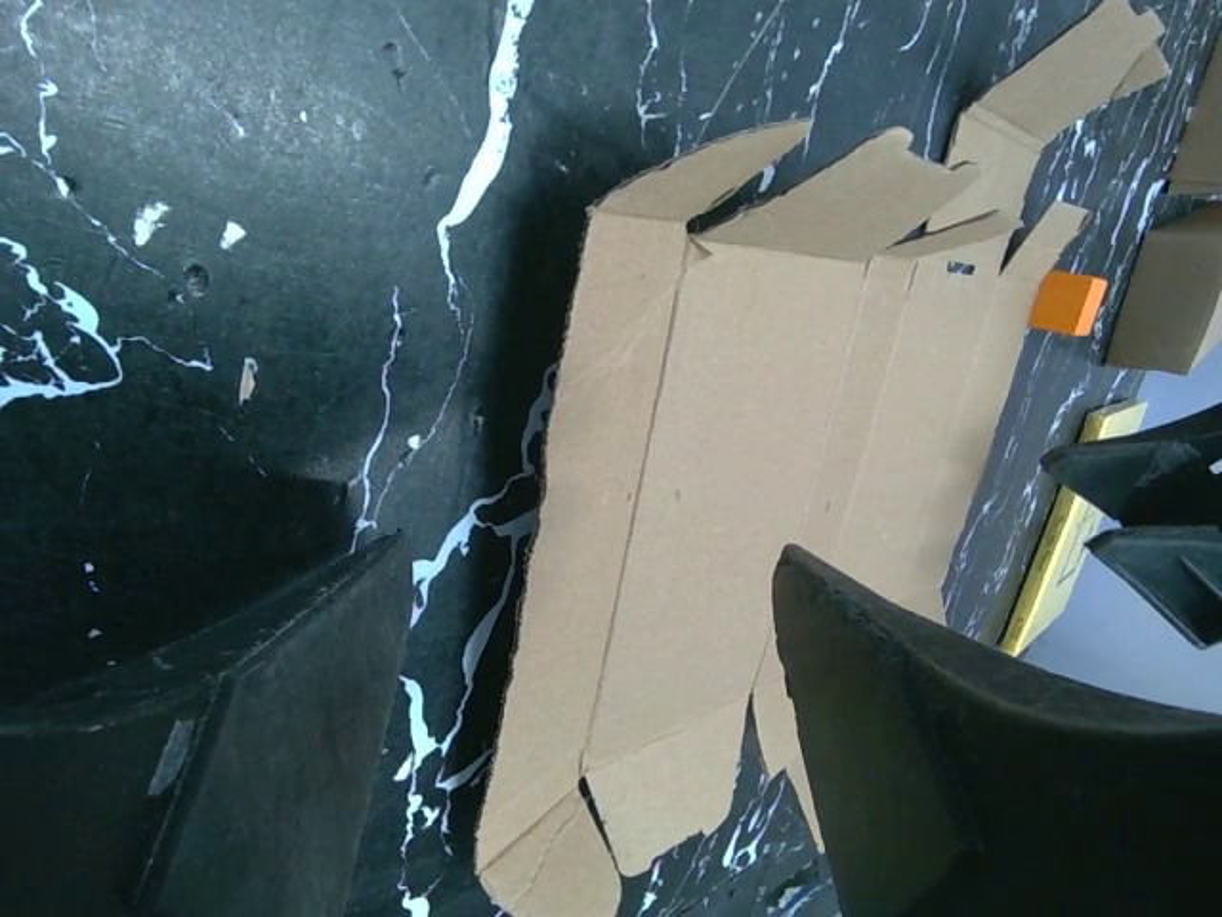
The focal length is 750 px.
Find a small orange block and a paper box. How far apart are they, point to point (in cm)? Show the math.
Small orange block: at (1072, 297), depth ≈ 36.7 cm
Paper box: at (783, 377), depth ≈ 24.3 cm
Offset across the image ≈ 18.3 cm
Depth offset = 36.7 - 24.3 = 12.4 cm
Straight-line distance = √(offset across the image² + depth offset²) = √(18.3² + 12.4²) = 22.1 cm
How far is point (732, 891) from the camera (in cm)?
38.9
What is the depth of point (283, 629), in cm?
9.6
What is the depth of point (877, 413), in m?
0.30
